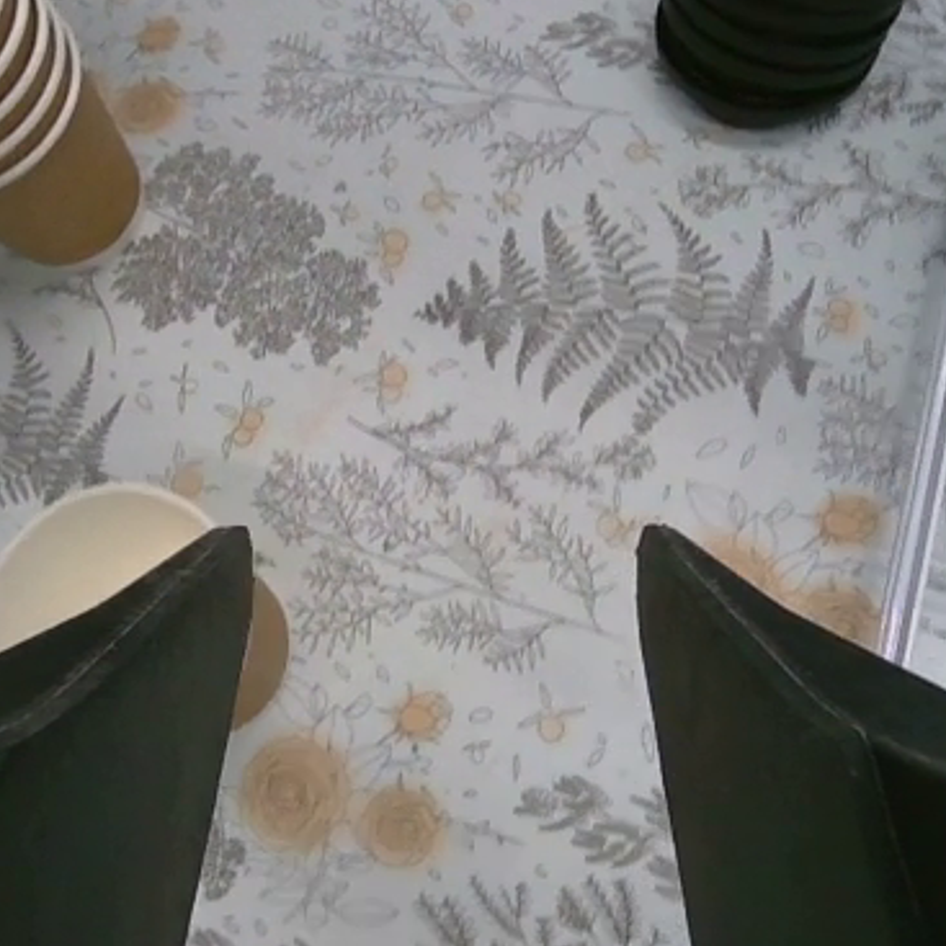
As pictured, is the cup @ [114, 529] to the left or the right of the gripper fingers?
Left

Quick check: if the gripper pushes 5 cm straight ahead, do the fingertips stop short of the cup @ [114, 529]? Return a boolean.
True

